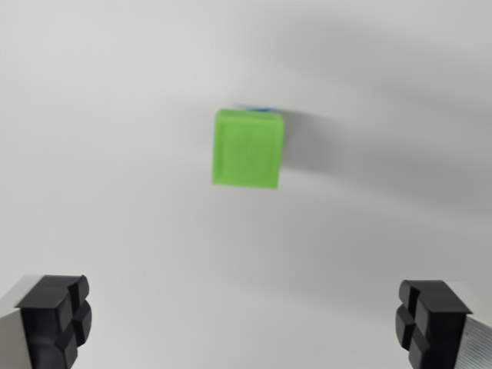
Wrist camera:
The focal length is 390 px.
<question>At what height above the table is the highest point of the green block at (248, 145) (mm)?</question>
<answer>105</answer>
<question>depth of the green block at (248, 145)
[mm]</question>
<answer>303</answer>
